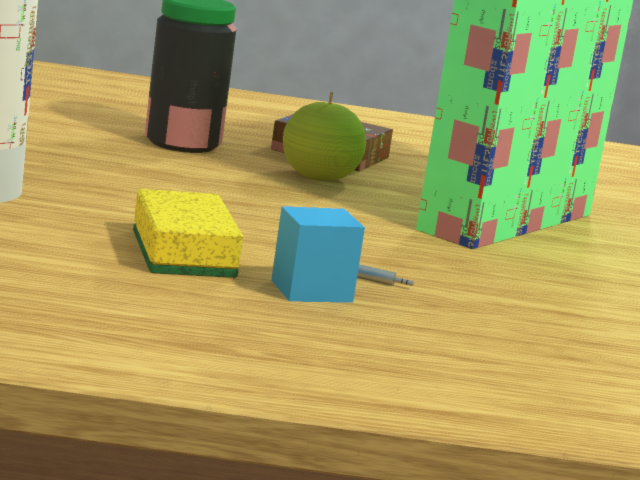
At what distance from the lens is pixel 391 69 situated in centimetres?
430.3

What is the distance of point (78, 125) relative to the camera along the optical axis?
1.358 meters

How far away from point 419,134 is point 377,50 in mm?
2813

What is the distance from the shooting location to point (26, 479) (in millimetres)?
2518

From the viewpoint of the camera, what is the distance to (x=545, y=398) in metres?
0.897

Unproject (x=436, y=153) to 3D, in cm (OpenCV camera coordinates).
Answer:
(8.9, -6.6, 117.1)

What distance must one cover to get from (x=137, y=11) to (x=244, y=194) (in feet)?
10.728

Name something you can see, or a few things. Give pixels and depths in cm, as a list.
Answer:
- sponge (187,234): 100.5 cm
- block (317,254): 99.0 cm

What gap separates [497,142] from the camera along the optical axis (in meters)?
1.146

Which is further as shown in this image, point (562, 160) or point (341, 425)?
point (562, 160)

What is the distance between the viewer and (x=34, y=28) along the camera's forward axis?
3.594ft

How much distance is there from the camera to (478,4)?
3.702 ft

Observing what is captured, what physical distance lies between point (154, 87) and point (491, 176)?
12.77 inches

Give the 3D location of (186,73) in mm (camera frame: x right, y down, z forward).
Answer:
(-112, -140, 1294)

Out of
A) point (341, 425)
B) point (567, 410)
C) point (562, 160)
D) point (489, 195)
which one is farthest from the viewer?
point (562, 160)

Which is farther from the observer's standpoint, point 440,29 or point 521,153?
point 440,29

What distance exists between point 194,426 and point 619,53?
59.9 centimetres

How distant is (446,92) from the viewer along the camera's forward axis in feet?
3.795
